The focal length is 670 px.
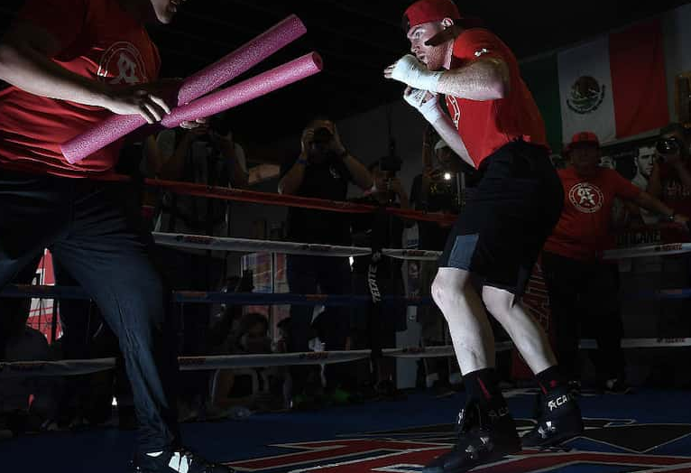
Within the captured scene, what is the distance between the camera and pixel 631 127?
640 centimetres

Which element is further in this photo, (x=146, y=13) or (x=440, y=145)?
(x=440, y=145)

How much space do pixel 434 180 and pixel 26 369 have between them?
3.13 meters

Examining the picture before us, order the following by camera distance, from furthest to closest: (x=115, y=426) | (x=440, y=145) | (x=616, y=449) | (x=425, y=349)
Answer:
1. (x=440, y=145)
2. (x=425, y=349)
3. (x=115, y=426)
4. (x=616, y=449)

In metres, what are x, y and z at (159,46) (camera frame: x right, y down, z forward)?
(-1.97, -2.01, 7.12)

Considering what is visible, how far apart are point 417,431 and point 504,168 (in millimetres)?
1245

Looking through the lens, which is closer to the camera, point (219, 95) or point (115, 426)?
point (219, 95)

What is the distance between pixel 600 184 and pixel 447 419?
1.99 metres

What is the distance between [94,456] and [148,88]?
1349 mm

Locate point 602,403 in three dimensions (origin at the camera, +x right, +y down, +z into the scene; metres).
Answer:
(1.33, 0.86, 3.50)

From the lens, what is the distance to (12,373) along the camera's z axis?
2.56m

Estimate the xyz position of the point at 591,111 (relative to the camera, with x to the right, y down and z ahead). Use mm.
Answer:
(2465, -1253, 6739)

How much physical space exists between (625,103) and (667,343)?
3.17 meters

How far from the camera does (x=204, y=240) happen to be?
3205 millimetres

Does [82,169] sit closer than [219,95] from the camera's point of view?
No

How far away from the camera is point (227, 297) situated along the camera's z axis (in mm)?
3206

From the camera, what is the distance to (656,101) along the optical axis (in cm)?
625

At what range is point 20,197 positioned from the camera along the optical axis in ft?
5.23

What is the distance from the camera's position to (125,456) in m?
2.22

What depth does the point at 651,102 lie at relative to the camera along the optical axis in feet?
20.6

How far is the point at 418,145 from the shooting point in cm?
826

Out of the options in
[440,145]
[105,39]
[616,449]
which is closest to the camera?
[105,39]

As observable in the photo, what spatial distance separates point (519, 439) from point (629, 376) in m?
3.73
